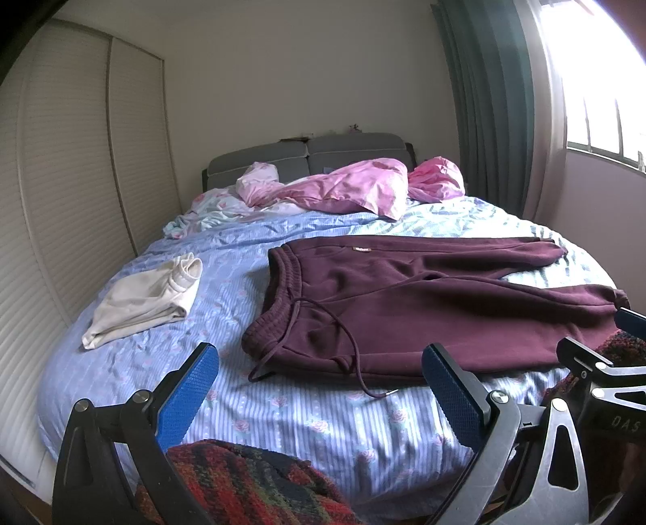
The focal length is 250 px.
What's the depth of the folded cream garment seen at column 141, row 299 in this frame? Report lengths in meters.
Roughly 0.459 meters.
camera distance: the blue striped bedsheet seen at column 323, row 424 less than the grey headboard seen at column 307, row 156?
Yes.
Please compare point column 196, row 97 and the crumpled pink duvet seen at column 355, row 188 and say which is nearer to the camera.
That would be the crumpled pink duvet seen at column 355, row 188.
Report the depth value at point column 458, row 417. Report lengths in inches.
Estimated at 2.8 inches.
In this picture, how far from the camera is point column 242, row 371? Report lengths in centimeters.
Estimated at 34.1 centimeters.
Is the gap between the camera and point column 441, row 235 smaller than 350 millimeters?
No.
